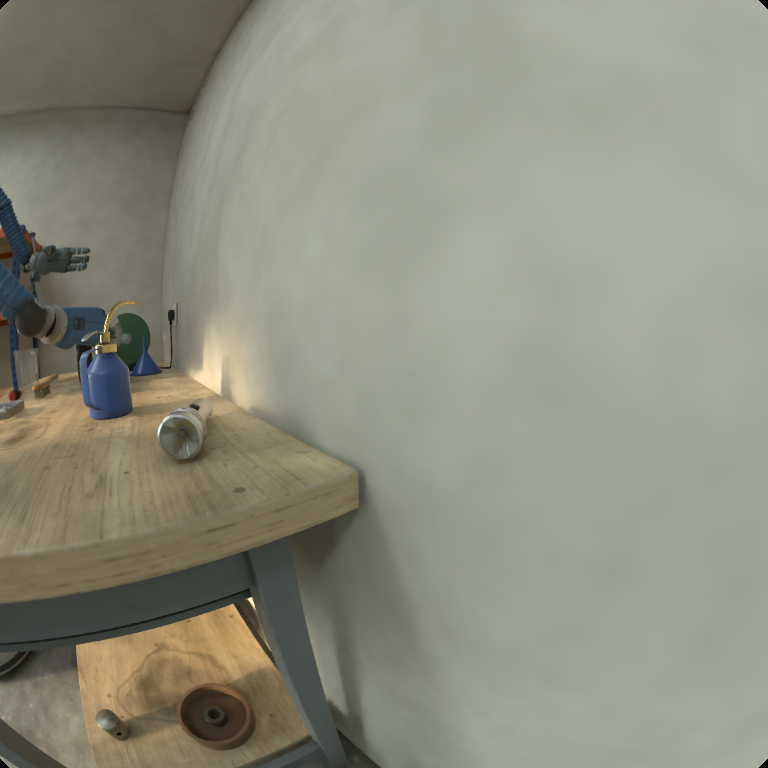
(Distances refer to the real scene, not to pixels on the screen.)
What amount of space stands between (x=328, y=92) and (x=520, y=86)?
9.27 inches

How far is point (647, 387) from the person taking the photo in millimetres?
108

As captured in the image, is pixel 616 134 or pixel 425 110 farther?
pixel 425 110

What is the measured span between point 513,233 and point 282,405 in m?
0.300

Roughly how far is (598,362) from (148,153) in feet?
7.726

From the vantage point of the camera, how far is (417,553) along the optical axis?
224 millimetres

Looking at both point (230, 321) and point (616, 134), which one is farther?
point (230, 321)

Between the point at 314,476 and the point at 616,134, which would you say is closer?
the point at 616,134

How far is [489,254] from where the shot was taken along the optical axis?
0.159 m

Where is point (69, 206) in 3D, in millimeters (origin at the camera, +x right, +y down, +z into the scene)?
(-1765, -996, 991)

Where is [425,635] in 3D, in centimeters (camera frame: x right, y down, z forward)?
(3.7, 22.4, 22.6)

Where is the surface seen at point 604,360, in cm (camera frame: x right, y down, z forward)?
(10.0, -1.1, 12.2)

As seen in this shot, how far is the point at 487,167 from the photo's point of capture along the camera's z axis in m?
0.148

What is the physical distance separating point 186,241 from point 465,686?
121.2 centimetres

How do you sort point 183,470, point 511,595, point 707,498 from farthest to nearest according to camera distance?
point 183,470 > point 511,595 > point 707,498

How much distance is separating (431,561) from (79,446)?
15.19 inches

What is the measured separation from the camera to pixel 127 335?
0.910 m

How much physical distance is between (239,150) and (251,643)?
1.123m

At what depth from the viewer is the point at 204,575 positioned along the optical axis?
0.725 feet

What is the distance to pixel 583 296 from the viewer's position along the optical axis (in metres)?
0.126

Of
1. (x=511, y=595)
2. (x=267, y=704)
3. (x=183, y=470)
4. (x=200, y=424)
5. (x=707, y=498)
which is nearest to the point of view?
(x=707, y=498)

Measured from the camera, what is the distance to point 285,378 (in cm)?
34.6

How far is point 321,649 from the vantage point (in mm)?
417
